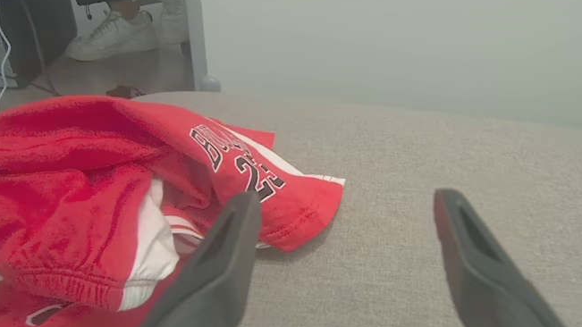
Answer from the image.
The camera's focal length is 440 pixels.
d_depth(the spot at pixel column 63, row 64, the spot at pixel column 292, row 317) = 1351 mm.
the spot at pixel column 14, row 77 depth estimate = 1366 mm.
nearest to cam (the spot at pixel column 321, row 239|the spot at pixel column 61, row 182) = The spot at pixel column 61, row 182.
